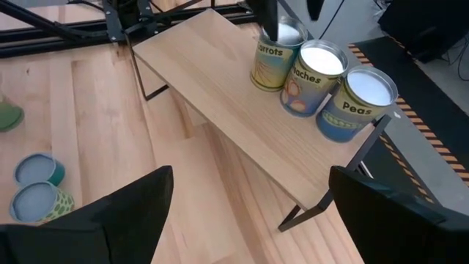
Q1. If you extend the line from the silver-topped can near (x=275, y=52) through the green-labelled can near (x=41, y=202) beyond the green-labelled can near (x=41, y=202), does it keep heading right or left horizontally? Format: JSON
A1. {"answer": "left"}

Q2. Sweeping the silver-topped can near (x=275, y=52) away from the green-labelled can near (x=41, y=202) means moving it which way in the image, left or right? Format: JSON
A2. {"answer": "right"}

